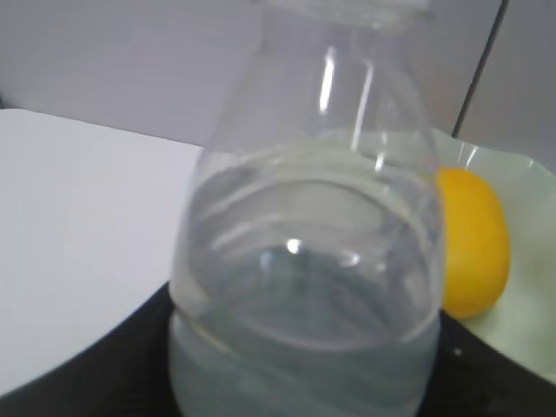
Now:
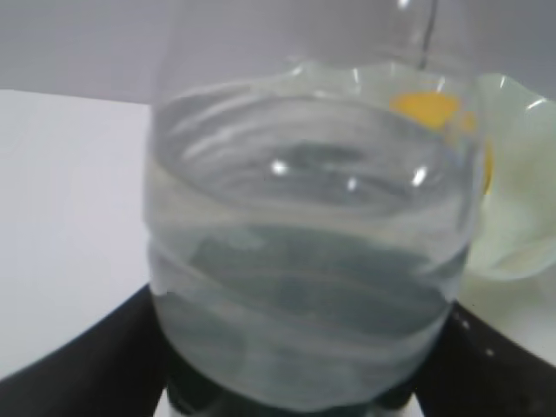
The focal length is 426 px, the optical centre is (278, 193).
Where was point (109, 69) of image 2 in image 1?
[149, 110]
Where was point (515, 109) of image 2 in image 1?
[539, 197]
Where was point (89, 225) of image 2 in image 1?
[127, 288]
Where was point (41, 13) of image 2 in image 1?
[90, 55]
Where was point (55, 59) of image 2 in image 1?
[100, 96]
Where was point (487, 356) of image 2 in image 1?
on the gripper
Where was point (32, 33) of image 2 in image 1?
[81, 71]
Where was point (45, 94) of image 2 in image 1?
[88, 127]
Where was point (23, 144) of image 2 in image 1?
[68, 188]
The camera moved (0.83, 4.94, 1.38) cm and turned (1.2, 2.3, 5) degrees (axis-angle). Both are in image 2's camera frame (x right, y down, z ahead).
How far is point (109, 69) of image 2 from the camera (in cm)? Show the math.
Match in image 1: (149, 110)
Lens distortion: small
Without the rotation = (149, 110) rotated by (-1.2, -2.3, -5) degrees = (124, 131)
Shift in y = 131 − 69 = 62 px
Pixels from centre = 131 − 193 = -62 px
Depth = (focal length × move down − pixels from centre × move ahead) ÷ shift = (426 × 4.94 − (-62) × 1.38) ÷ 62 = (2104.44 − (-85.56)) ÷ 62 = 2190 ÷ 62 = 35.3 cm
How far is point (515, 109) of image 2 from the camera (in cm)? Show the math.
Match in image 1: (539, 197)
Lens distortion: small
Without the rotation = (539, 197) rotated by (-1.2, -2.3, -5) degrees = (516, 184)
Shift in y = 184 − 109 = 75 px
Pixels from centre = 184 − 193 = -9 px
Depth = (focal length × move down − pixels from centre × move ahead) ÷ shift = (426 × 4.94 − (-9) × 1.38) ÷ 75 = (2104.44 − (-12.42)) ÷ 75 = 2116.86 ÷ 75 = 28.2 cm
